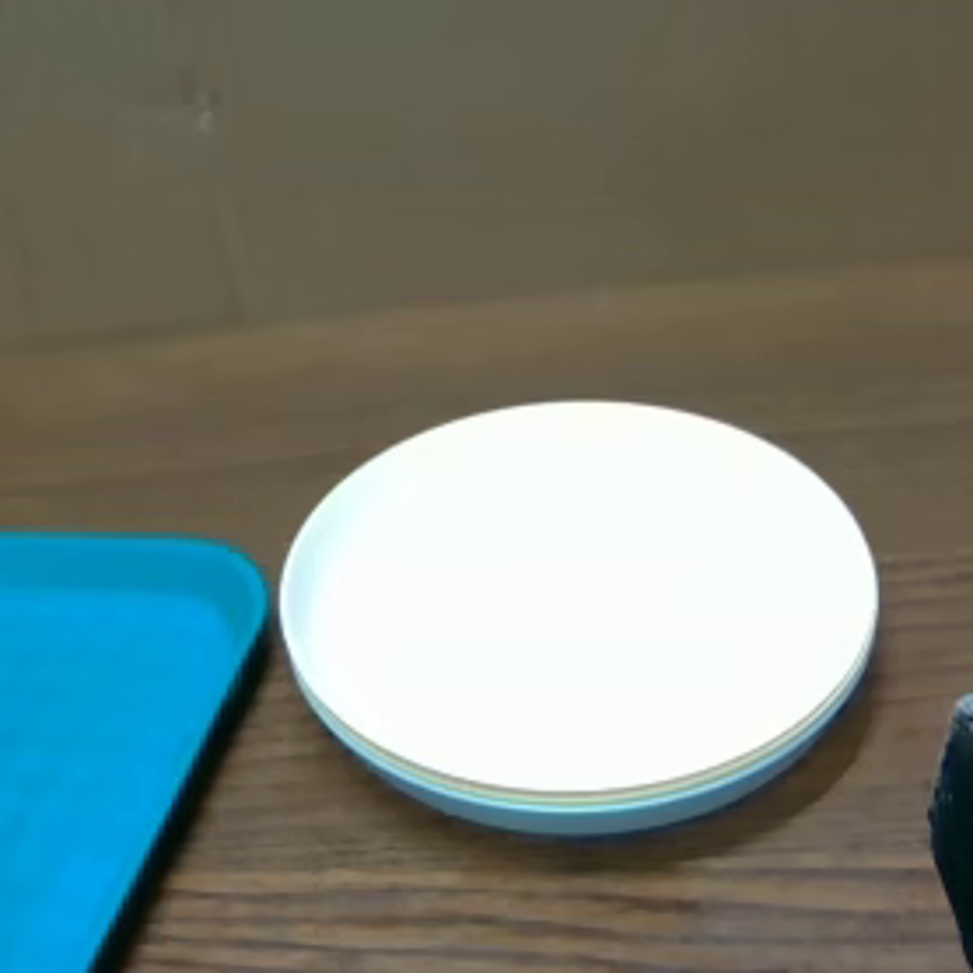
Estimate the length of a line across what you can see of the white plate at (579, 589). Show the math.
True size ≈ 18.1 cm
Edges: (281, 603), (876, 603)
Apparent size = 876 - 281 = 595 px
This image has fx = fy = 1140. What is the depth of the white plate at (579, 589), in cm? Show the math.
Depth = focal length × true size / apparent size = 1140 × 18.1 / 595 = 34.7 cm
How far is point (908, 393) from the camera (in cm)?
47.7
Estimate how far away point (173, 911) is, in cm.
30.2
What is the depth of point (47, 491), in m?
0.52
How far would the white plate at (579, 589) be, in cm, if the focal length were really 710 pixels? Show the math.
Depth = focal length × true size / apparent size = 710 × 18.1 / 595 = 21.6 cm
